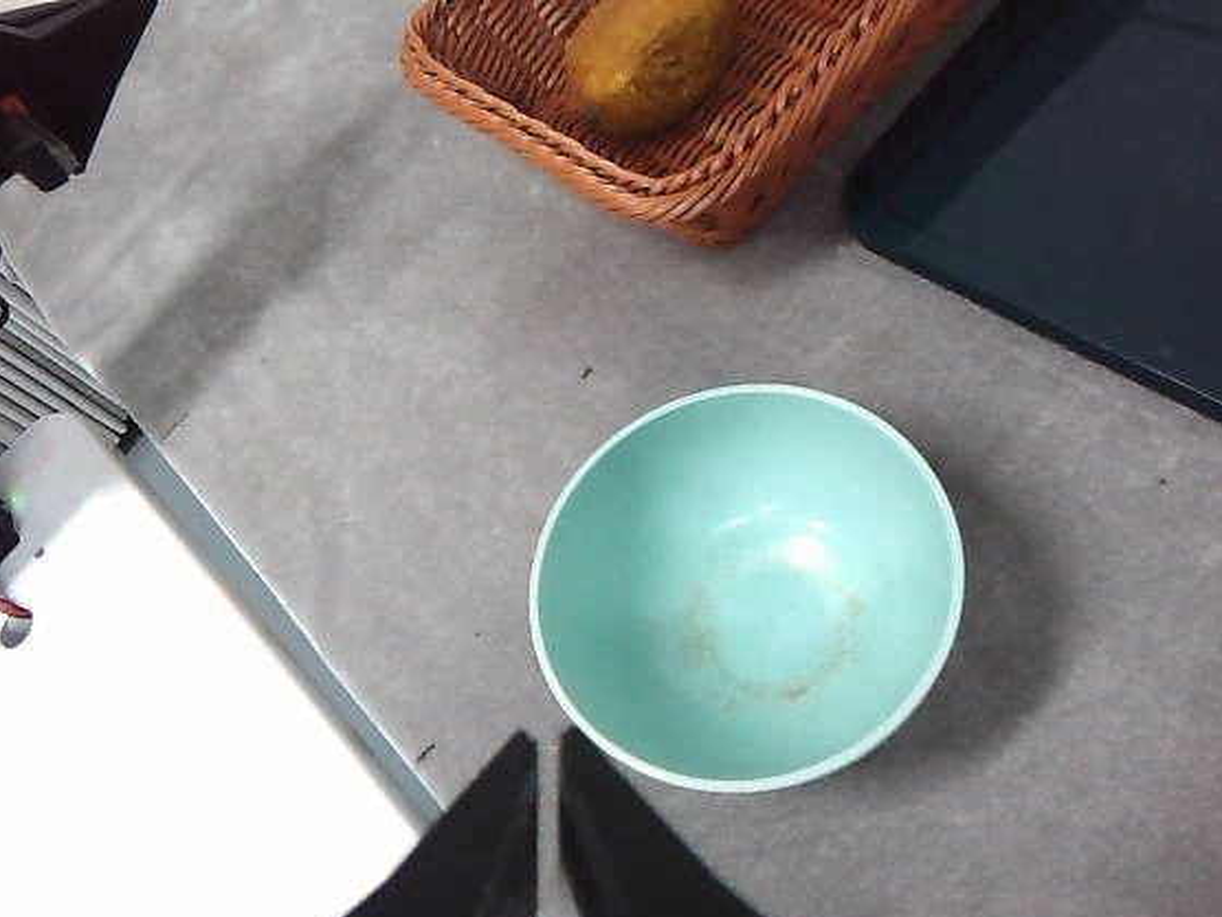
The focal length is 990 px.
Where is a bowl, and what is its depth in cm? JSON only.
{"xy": [748, 577], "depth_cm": 32.8}
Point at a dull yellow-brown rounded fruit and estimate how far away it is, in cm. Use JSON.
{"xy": [645, 60], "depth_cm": 38.1}
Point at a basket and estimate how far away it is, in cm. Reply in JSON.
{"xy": [708, 177], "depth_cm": 32.7}
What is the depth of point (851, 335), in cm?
35.3
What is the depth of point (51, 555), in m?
0.468
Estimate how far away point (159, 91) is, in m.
0.605
